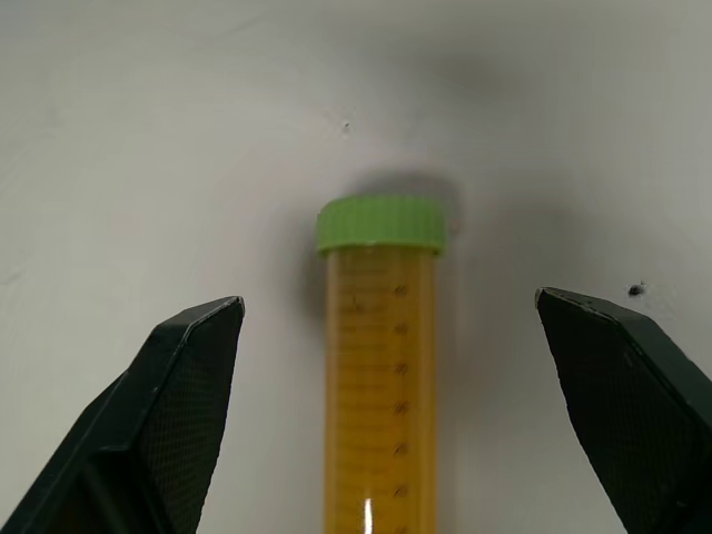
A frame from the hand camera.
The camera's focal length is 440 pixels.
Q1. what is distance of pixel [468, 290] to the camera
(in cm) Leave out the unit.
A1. 12.7

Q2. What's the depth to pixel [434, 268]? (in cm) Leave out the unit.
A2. 11.8

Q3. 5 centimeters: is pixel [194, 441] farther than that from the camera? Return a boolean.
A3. True

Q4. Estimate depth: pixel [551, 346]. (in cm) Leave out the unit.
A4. 9.5

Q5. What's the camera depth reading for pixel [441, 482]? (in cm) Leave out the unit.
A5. 11.4

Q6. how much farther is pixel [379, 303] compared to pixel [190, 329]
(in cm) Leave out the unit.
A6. 3.9

